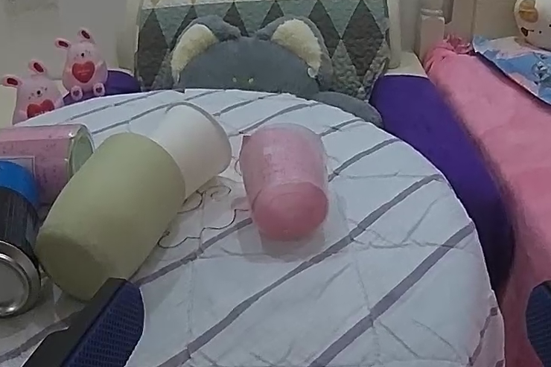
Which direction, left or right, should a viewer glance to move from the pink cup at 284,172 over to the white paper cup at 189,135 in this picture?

left

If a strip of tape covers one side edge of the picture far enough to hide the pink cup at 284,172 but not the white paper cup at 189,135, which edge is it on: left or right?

right

